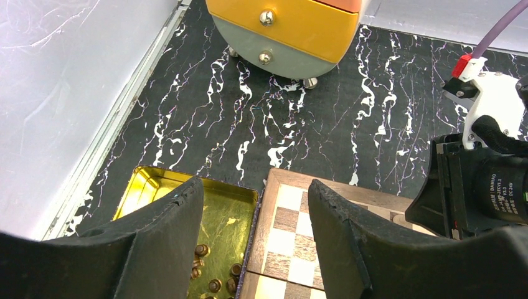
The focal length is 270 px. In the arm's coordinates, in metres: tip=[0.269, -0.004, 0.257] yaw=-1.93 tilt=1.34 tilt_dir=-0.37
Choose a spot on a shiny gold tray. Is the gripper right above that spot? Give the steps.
Shiny gold tray: pixel (230, 200)
Where the gripper would land: (250, 242)
Gap right in the picture ~ -0.030 m
Gap up in the picture ~ 0.060 m
Picture right, in the arm's axes = (cos(yaw), sin(yaw)) = (cos(-1.93), sin(-1.93)) = (-0.352, -0.936)
Picture up, in the arm's axes = (-sin(yaw), cos(yaw)) = (0.936, -0.352)
Move = gap right * picture right + gap up * picture up = -0.030 * (-0.352, -0.936) + 0.060 * (0.936, -0.352) = (0.067, 0.007) m
Goal = tip + move = (0.269, -0.004) + (0.067, 0.007) = (0.336, 0.003) m
Length of the move = sqrt(0.067**2 + 0.007**2) = 0.067 m
Lined up (within 0.02 m)? 0.067 >= 0.02, so no
